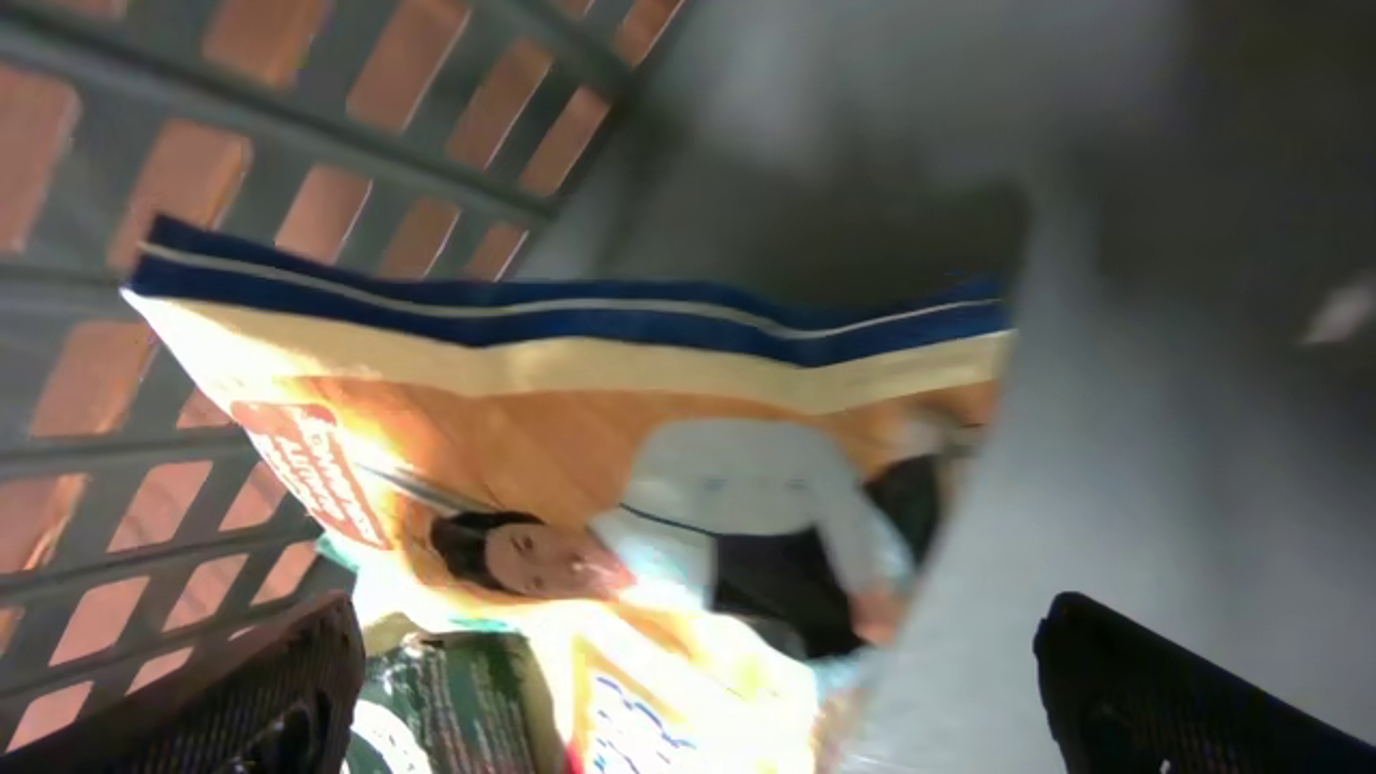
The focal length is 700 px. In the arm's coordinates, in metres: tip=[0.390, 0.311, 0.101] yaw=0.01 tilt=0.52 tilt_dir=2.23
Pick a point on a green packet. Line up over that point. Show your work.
Green packet: pixel (452, 710)
Where the gripper would land: (689, 632)
Offset right in the image ≈ -0.056 m
Offset up in the image ≈ -0.031 m
Image right, in the arm's axes = (cos(yaw), sin(yaw)) = (cos(0.01), sin(0.01)) = (1.000, 0.010)
Image up, in the arm's axes = (-sin(yaw), cos(yaw)) = (-0.010, 1.000)
Move = offset right × image right + offset up × image up = -0.056 × (1.000, 0.010) + (-0.031) × (-0.010, 1.000) = (-0.056, -0.032) m
Target = tip + move = (0.390, 0.311) + (-0.056, -0.032) = (0.334, 0.279) m
Length of the move = √((-0.056)² + (-0.032)²) = 0.064 m
Lined up before moving (within 0.02 m)? 0.064 ≥ 0.02, so no
